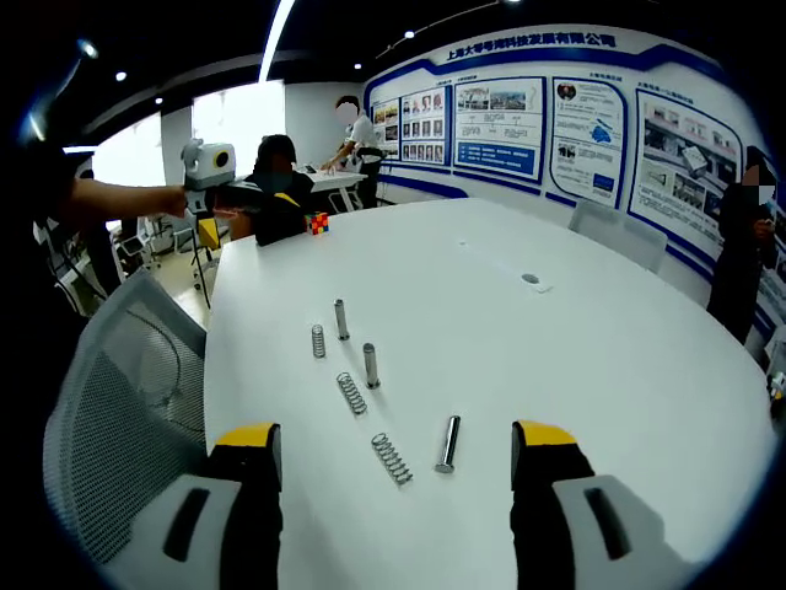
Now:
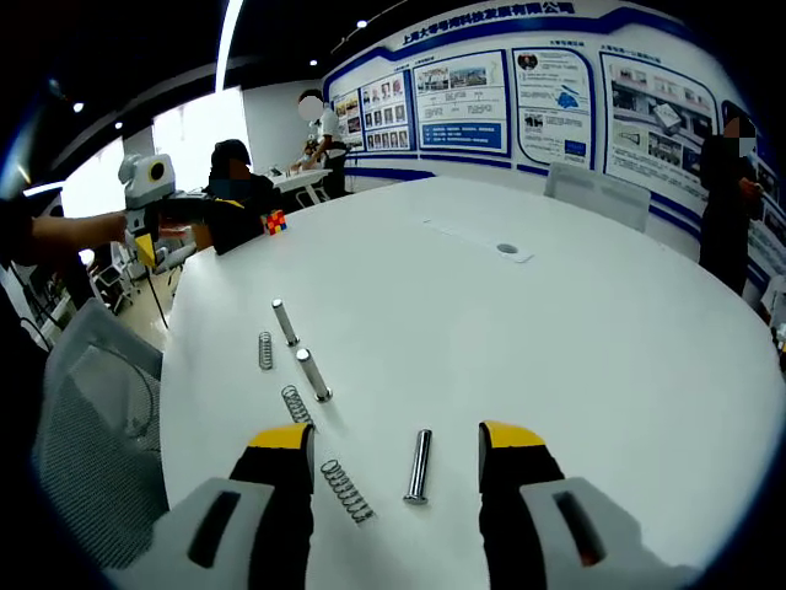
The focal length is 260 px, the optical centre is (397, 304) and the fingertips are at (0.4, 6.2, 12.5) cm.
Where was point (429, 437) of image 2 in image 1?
[458, 422]
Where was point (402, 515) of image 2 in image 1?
[433, 480]
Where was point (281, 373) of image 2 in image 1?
[334, 361]
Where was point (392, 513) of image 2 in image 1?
[425, 478]
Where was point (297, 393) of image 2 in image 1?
[351, 379]
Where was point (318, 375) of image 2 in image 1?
[374, 366]
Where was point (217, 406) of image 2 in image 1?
[269, 385]
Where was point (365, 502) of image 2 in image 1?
[406, 468]
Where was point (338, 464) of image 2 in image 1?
[386, 437]
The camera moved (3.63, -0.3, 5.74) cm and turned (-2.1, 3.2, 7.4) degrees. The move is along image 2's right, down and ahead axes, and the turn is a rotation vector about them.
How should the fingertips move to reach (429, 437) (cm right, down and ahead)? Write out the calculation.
Match in image 1: (458, 422)
Lens distortion: small
Corrected for the turn = (458, 422) rotated by (2.1, -3.2, -7.4) degrees = (456, 402)
Disparity in y = 402 - 437 = -35 px
Pixels from centre = 402 - 304 = 98 px
Depth = (focal length · move down - pixels from centre · move ahead) / disparity = (260 · (-0.3) - 98 · 5.74) / (-35) = (-78 - 562.52) / (-35) = -640.52 / (-35) = 18.3 cm
Right of the camera ≈ 2.5 cm
Down from the camera ≈ 10.4 cm
Offset = (right, down, depth) - fingertips = (2.5, 10.4, 18.3) - (0.4, 6.2, 12.5) = (2.1, 4.2, 5.8) cm
Between the fingers? no
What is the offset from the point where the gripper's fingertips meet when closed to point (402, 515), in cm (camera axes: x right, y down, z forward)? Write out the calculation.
Match in image 1: (433, 480)
Lens distortion: too large to triangulate
Estimated depth ≈ 13.4 cm
Right of the camera ≈ 0.3 cm
Down from the camera ≈ 14.4 cm
Offset = (right, down, depth) - fingertips = (0.3, 14.4, 13.4) - (0.4, 6.2, 12.5) = (-0.1, 8.2, 0.9) cm
Between the fingers? no
